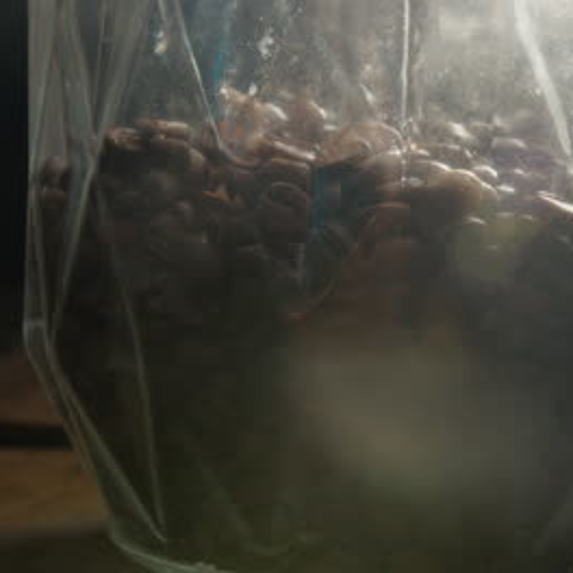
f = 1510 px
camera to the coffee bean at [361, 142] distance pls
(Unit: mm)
It's about 212 millimetres away.

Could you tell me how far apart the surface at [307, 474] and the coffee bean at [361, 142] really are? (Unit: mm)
~47 millimetres

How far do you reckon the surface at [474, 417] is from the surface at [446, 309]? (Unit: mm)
~16 millimetres

